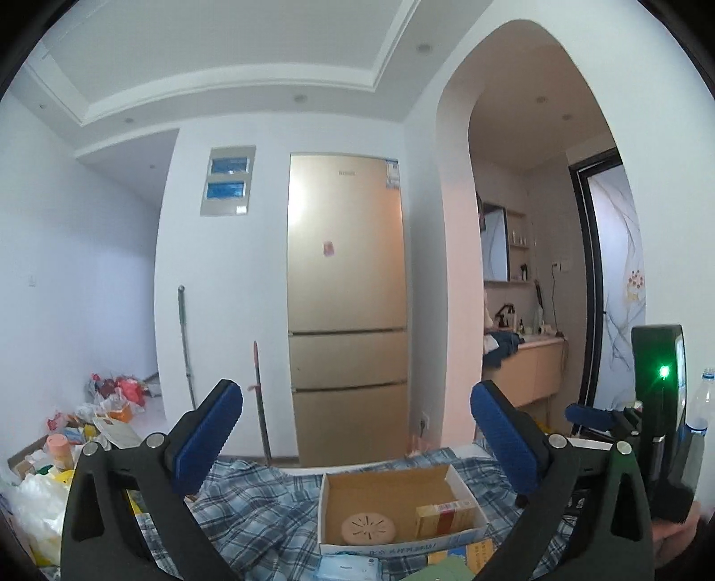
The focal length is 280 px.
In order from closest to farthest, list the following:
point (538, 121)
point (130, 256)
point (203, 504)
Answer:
point (203, 504) → point (538, 121) → point (130, 256)

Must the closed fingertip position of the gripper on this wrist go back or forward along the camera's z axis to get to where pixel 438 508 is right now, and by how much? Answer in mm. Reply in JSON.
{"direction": "forward", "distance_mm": 170}

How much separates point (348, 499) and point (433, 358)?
3.906 ft

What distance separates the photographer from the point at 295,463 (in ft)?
5.123

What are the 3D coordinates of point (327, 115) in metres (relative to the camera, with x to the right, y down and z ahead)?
(-0.220, -1.363, 1.672)

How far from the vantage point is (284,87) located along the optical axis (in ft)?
4.396

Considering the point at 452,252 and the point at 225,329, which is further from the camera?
the point at 225,329

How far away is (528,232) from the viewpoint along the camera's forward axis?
1982 mm

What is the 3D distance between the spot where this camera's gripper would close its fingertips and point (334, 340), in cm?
103.2

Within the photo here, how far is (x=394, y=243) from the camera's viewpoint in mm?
1212

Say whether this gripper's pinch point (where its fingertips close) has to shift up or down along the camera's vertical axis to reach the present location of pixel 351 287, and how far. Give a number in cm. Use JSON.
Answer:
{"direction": "up", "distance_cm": 9.4}

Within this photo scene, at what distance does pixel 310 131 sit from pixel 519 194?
180.9 centimetres

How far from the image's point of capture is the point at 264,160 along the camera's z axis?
157.7 cm

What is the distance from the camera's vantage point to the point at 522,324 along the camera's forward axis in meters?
1.945

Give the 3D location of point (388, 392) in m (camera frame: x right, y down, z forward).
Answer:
(0.139, 0.408, 1.191)

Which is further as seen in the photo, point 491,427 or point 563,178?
point 563,178

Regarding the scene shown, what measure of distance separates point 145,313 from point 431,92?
3.751m

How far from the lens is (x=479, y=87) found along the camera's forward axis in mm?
1120

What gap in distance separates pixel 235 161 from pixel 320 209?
3.034ft

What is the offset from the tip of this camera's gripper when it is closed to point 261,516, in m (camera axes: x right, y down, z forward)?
(-0.149, 0.300, 0.180)

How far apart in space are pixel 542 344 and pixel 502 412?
1.809 metres

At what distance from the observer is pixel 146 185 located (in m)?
2.211

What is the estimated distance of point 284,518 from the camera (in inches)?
12.78

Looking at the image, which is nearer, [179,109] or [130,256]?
[179,109]

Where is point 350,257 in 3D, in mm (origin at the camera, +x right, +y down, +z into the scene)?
(-31, -190, 1168)

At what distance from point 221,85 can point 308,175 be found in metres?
1.068

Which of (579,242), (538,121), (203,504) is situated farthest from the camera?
(579,242)
